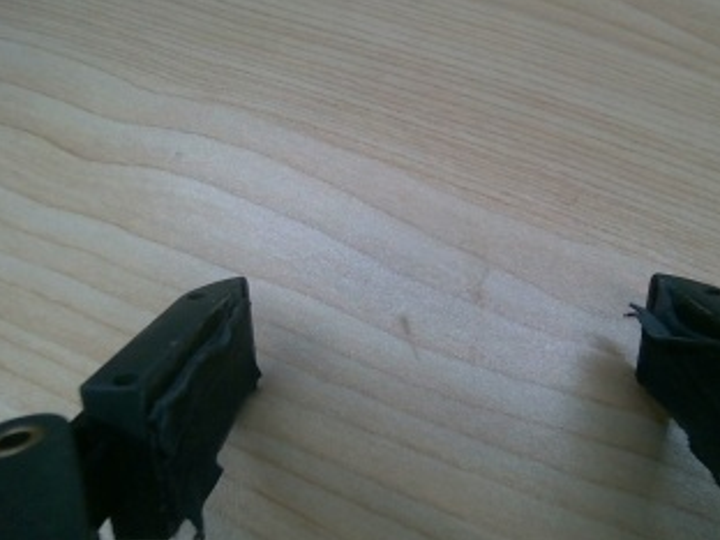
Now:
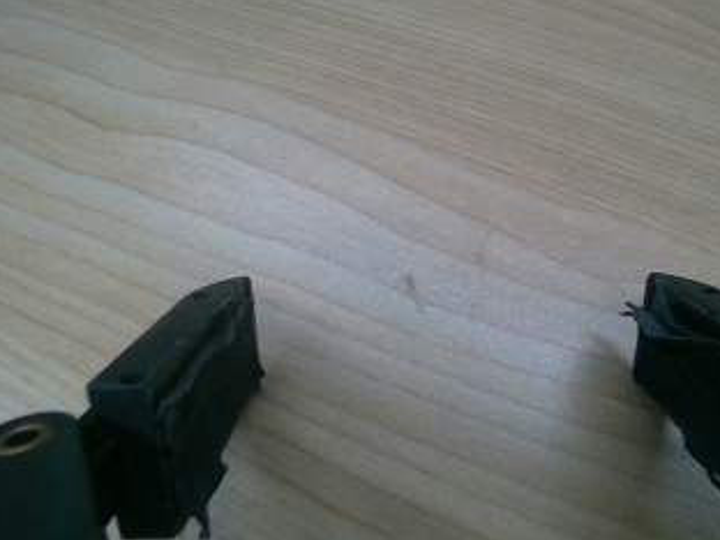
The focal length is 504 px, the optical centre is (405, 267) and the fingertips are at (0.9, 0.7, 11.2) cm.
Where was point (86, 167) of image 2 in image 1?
[65, 201]
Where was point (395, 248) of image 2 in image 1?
[390, 286]
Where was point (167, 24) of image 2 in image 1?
[150, 45]
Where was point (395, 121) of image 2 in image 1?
[389, 148]
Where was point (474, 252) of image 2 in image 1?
[471, 290]
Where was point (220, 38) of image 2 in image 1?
[206, 59]
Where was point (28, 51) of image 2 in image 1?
[5, 76]
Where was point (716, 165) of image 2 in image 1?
out of view
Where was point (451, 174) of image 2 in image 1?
[447, 205]
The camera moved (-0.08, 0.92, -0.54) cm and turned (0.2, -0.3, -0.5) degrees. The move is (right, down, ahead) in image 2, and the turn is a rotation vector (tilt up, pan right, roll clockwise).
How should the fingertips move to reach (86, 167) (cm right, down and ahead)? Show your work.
Same point in image 1: (65, 201)
Lens distortion: small
With the camera's turn undone = (65, 201) rotated by (-0.2, 0.3, 0.5) degrees = (70, 200)
Disparity in y = 200 - 167 = 33 px
Pixels from centre = 200 - 267 = -67 px
Depth = (focal length · move down - pixels from centre · move ahead) / disparity = (504 · 0.92 - (-67) · (-0.54)) / 33 = (463.68 - 36.18) / 33 = 427.5 / 33 = 13.0 cm
Right of the camera = (x - centre x) · depth / focal length = (86 - 405) · 13.0 / 504 = -8.2 cm
Down from the camera = (y - centre y) · depth / focal length = (167 - 267) · 13.0 / 504 = -2.6 cm
From the fingertips = (right, down, depth) - fingertips = (-8.2, -2.6, 13.0) - (0.9, 0.7, 11.2) = (-9.1, -3.3, 1.8) cm
Between the fingers? no
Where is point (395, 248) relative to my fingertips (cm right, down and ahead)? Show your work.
Same point in image 1: (390, 286)
Lens distortion: small
With the camera's turn undone = (390, 286) rotated by (-0.2, 0.3, 0.5) degrees = (392, 288)
Disparity in y = 288 - 248 = 40 px
Pixels from centre = 288 - 267 = 21 px
Depth = (focal length · move down - pixels from centre · move ahead) / disparity = (504 · 0.92 - 21 · (-0.54)) / 40 = (463.68 - (-11.34)) / 40 = 475.02 / 40 = 11.9 cm
Right of the camera = (x - centre x) · depth / focal length = (395 - 405) · 11.9 / 504 = -0.2 cm
Down from the camera = (y - centre y) · depth / focal length = (248 - 267) · 11.9 / 504 = -0.4 cm
From the fingertips = (right, down, depth) - fingertips = (-0.2, -0.4, 11.9) - (0.9, 0.7, 11.2) = (-1.1, -1.1, 0.7) cm
Between the fingers? maybe
